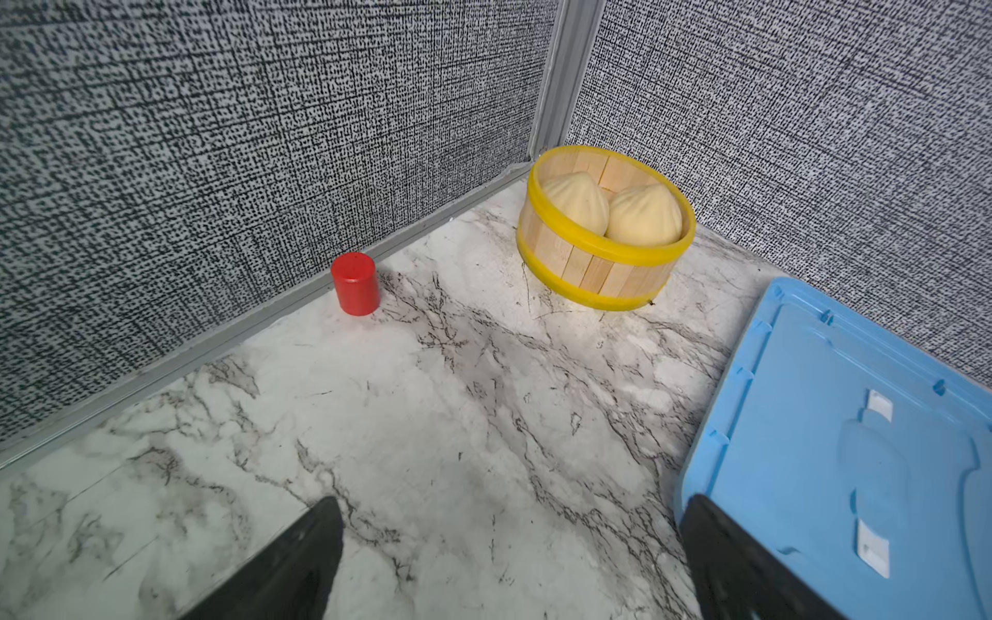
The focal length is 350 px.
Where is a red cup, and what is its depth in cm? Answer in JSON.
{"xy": [353, 267], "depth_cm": 24.7}
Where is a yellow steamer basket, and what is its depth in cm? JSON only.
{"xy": [607, 274], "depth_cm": 29.5}
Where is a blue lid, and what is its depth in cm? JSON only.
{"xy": [842, 453], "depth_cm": 27.0}
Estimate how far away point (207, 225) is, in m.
0.250
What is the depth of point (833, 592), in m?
0.207
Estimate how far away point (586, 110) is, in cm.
51.5
